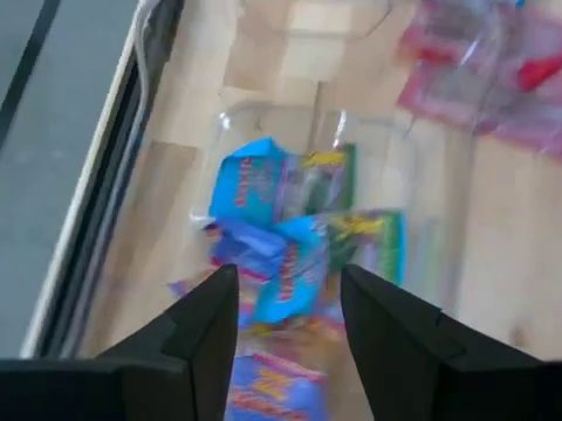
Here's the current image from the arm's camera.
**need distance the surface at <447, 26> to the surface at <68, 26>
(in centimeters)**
Looks like 162.4cm.

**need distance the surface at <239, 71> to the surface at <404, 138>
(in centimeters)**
Looks like 13.2cm.

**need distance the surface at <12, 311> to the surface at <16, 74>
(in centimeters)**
Looks like 93.2cm.

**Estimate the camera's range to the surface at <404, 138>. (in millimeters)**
262mm from the camera.

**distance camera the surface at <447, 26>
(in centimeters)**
The depth is 27.3cm.

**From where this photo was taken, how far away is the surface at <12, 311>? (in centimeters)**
Maybe 122.7cm.

